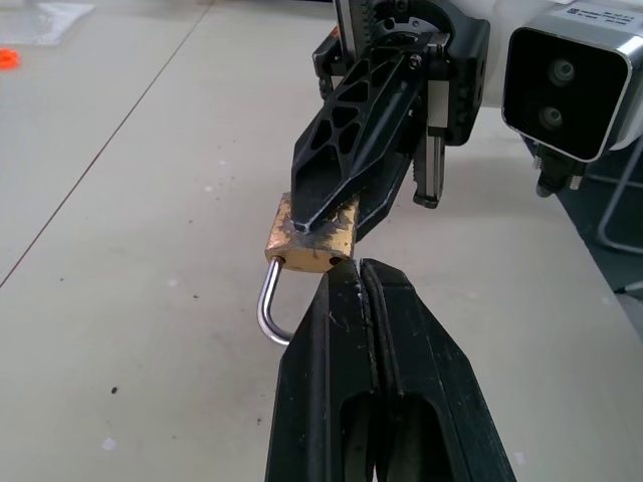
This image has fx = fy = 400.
1. The spot at pixel 385,81 from the brass padlock near 308,249, distance?
A) 5.9 cm B) 2.8 cm
A
2. How far into the scene is the brass padlock near 308,249, counting from the camera?
A) 22.3 cm B) 10.7 cm
B
3. In terms of distance to the camera, which is greater: the spot at pixel 210,153 or the spot at pixel 618,139?
A) the spot at pixel 210,153 B) the spot at pixel 618,139
A
4. From where this photo was taken, how far away is the spot at pixel 333,264?
A) 5.2 cm B) 11.1 cm C) 2.5 cm D) 1.2 cm
B
